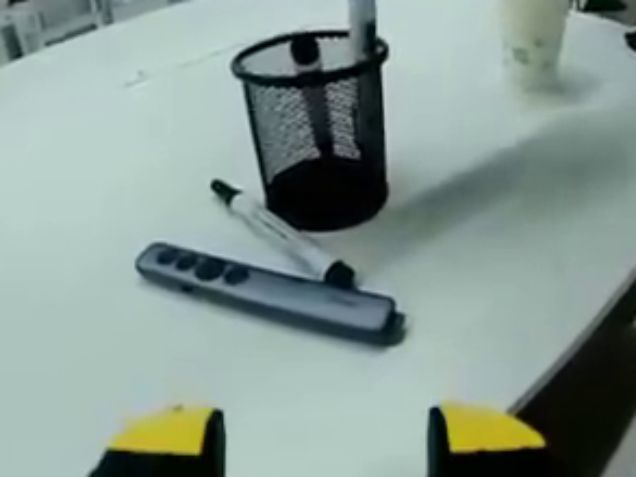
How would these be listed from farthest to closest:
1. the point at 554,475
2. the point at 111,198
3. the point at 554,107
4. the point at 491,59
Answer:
1. the point at 491,59
2. the point at 554,107
3. the point at 111,198
4. the point at 554,475

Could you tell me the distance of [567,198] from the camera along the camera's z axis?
26.6 centimetres

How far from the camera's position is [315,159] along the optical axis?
0.242 m

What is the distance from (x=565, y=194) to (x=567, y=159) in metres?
0.048

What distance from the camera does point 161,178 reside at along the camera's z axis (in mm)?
343

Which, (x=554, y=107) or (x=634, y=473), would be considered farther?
(x=554, y=107)

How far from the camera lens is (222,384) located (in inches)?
7.75

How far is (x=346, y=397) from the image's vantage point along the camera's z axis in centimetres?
18.5

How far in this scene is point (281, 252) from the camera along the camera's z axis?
26.2 cm

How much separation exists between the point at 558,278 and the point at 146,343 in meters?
0.216

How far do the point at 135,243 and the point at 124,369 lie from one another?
101mm

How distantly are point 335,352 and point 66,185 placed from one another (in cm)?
29.2

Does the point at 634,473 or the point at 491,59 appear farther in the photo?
the point at 491,59

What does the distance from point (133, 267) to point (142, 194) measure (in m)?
0.086

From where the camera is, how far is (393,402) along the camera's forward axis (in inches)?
7.13

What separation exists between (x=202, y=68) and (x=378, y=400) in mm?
508

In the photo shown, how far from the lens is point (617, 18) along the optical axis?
1.899 m

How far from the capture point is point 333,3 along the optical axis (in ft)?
2.627

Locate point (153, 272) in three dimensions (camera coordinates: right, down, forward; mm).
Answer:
(-92, 20, 244)

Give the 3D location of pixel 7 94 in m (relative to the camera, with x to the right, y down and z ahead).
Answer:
(-0.571, -0.246, 0.663)

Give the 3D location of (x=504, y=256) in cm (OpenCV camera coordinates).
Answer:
(10.2, 1.2, 23.6)

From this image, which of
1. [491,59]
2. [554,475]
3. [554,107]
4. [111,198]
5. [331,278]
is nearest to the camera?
[554,475]

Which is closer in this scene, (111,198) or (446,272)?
(446,272)
